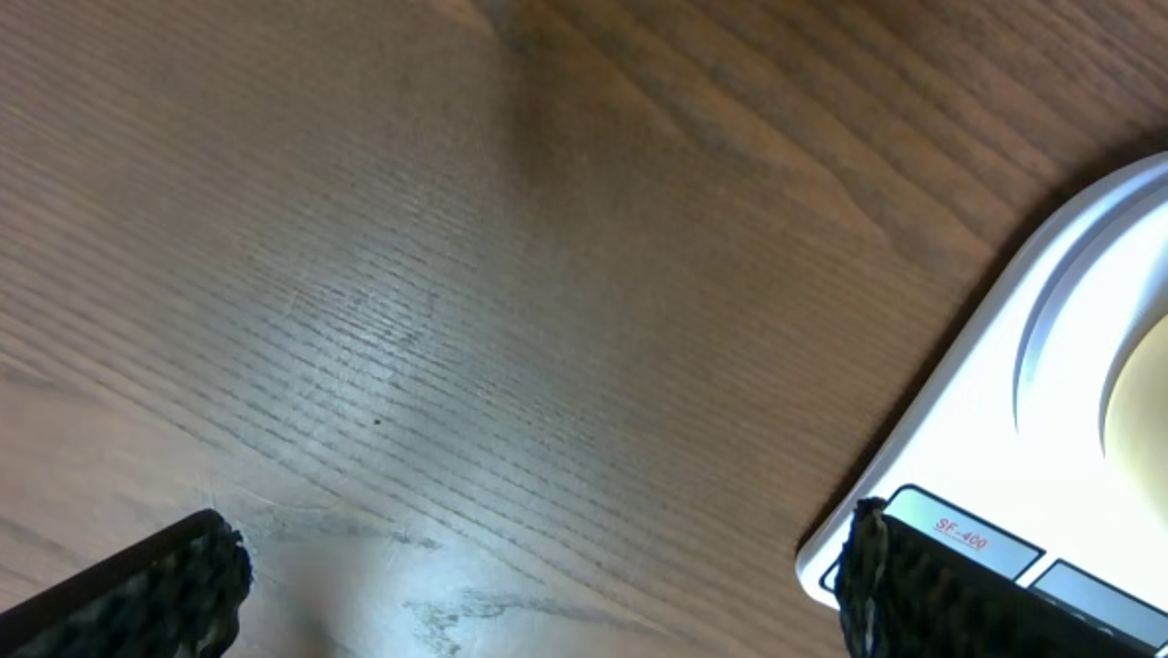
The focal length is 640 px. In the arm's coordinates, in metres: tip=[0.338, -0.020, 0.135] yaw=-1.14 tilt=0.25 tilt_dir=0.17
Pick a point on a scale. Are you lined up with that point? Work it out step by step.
Scale: at (992, 472)
Going straight down, the gripper lands at: (516, 335)
Gap right in the picture: about 0.172 m
Gap up in the picture: about -0.046 m
Picture right, in the arm's axes = (cos(yaw), sin(yaw)) = (cos(-1.14), sin(-1.14)) = (0.418, -0.909)
Picture up, in the arm's axes = (-sin(yaw), cos(yaw)) = (0.909, 0.418)
Move = gap right * picture right + gap up * picture up = 0.172 * (0.418, -0.909) + (-0.046) * (0.909, 0.418) = (0.030, -0.176) m
Target = tip + move = (0.338, -0.020) + (0.030, -0.176) = (0.368, -0.196) m
Distance to move = sqrt(0.030^2 + (-0.176)^2) = 0.179 m
Lined up (within 0.02 m)? 0.179 >= 0.02, so no
